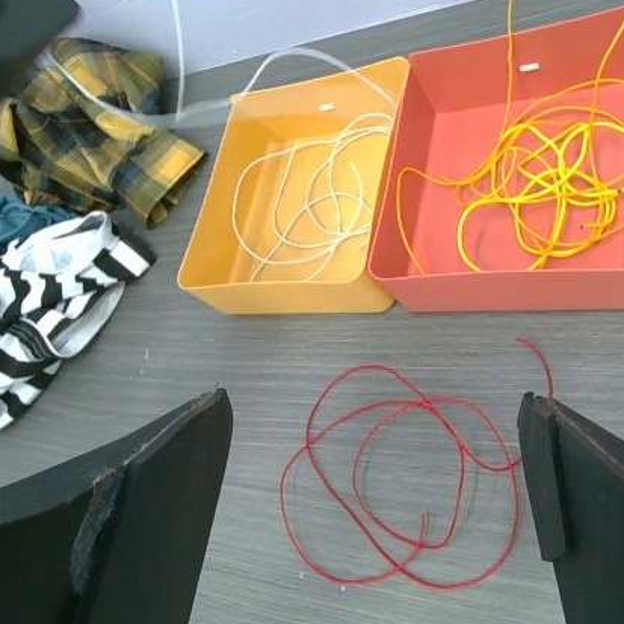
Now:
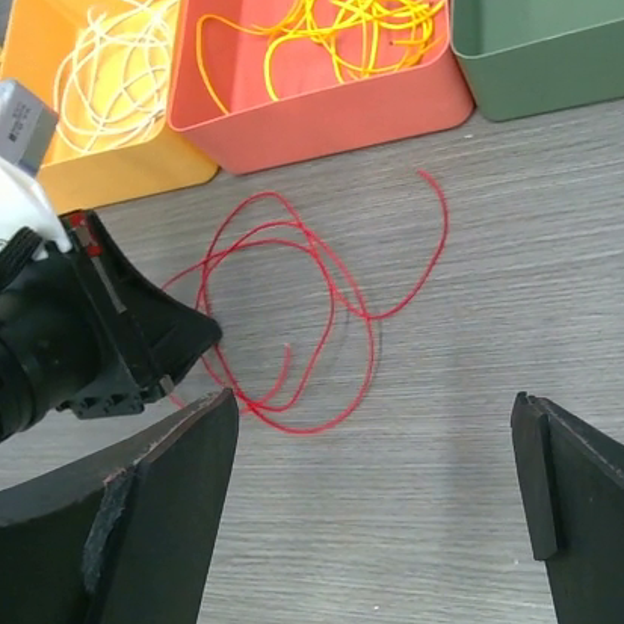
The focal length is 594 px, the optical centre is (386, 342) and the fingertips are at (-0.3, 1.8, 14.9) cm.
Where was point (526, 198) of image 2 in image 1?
out of view
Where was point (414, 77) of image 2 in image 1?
[607, 275]
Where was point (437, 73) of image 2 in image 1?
out of view
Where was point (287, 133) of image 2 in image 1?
[472, 292]
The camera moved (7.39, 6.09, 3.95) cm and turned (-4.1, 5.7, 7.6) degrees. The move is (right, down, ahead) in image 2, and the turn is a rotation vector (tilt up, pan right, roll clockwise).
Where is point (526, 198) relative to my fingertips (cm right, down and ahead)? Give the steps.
Same point in image 1: out of view, so can't triangulate
Depth by eye ≈ 32.7 cm
Right of the camera = (x - centre x) × depth / focal length = (526 - 386) × 32.7 / 594 = 7.7 cm
Down from the camera = (y - centre y) × depth / focal length = (198 - 342) × 32.7 / 594 = -7.9 cm
From the fingertips = (right, down, depth) - fingertips = (7.7, -7.9, 32.7) - (-0.3, 1.8, 14.9) = (8.0, -9.7, 17.8) cm
Would the fingertips close on that exact spot? no
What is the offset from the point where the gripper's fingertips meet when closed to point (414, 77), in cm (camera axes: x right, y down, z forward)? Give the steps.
Same point in image 1: (607, 275)
Lens distortion: small
Without the rotation = (607, 275) rotated by (4.1, -5.7, -7.6) degrees = (531, 210)
Shift in y = 210 - 77 = 133 px
Pixels from centre = 210 - 342 = -132 px
Depth = (focal length × move down - pixels from centre × move ahead) / shift = (594 × 6.09 - (-132) × 3.95) / 133 = (3617.46 - (-521.4)) / 133 = 4138.86 / 133 = 31.1 cm
Right of the camera = (x - centre x) × depth / focal length = (414 - 386) × 31.1 / 594 = 1.5 cm
Down from the camera = (y - centre y) × depth / focal length = (77 - 342) × 31.1 / 594 = -13.9 cm
From the fingertips = (right, down, depth) - fingertips = (1.5, -13.9, 31.1) - (-0.3, 1.8, 14.9) = (1.8, -15.7, 16.2) cm
Would the fingertips close on that exact spot? no
